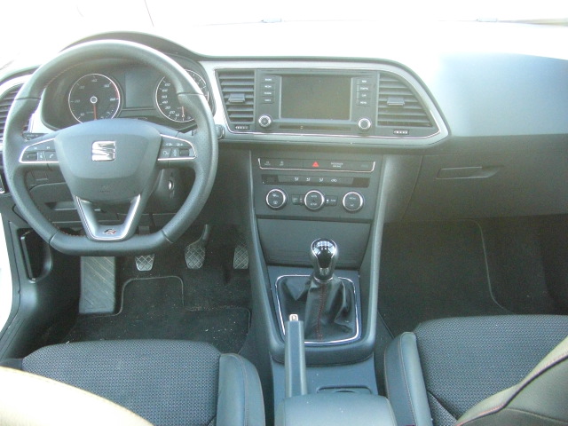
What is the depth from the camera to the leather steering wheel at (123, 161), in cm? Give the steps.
Edges: (2, 148), (218, 148)
True size parallel to the image plane ≈ 38.0 cm
Size in pixels = 218 - 2 = 216 px
Focal length ≈ 620 px
Distance from the camera = focal length × true size / size in pixels = 620 × 38.0 / 216 = 109.1 cm
